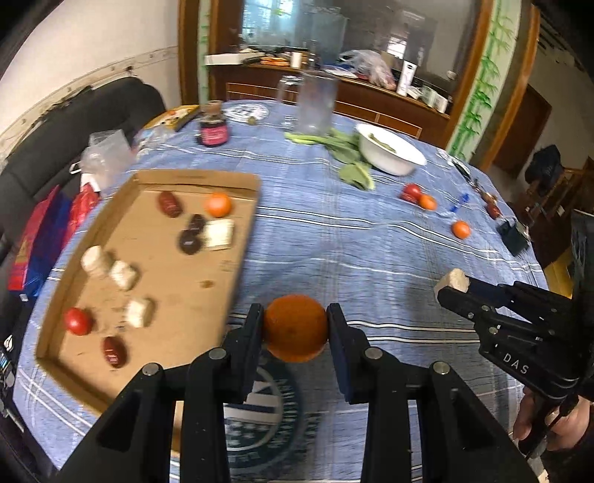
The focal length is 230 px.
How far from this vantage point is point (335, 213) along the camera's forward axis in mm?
306

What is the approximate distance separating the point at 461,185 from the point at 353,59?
2.580 ft

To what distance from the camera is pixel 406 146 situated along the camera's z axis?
412mm

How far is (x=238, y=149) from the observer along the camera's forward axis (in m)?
0.38

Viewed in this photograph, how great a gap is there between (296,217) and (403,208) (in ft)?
0.56

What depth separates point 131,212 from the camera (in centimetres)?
26.4

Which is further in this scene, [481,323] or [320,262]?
[320,262]

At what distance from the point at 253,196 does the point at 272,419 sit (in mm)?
260

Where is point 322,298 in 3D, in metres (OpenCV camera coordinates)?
(0.027, 0.049, 0.224)

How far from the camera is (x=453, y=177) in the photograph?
45.3 cm

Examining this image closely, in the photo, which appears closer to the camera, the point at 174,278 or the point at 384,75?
the point at 174,278

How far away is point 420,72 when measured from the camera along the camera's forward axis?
715 millimetres

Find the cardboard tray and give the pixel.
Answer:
(237, 256)

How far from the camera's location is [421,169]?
0.44 meters

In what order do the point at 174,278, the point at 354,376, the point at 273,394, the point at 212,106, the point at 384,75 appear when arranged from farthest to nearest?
the point at 384,75
the point at 212,106
the point at 174,278
the point at 273,394
the point at 354,376

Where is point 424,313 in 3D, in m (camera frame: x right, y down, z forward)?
(0.148, 0.073, 0.226)

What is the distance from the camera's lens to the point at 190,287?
210 mm

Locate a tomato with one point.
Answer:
[77,321]

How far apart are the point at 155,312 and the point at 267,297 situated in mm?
114
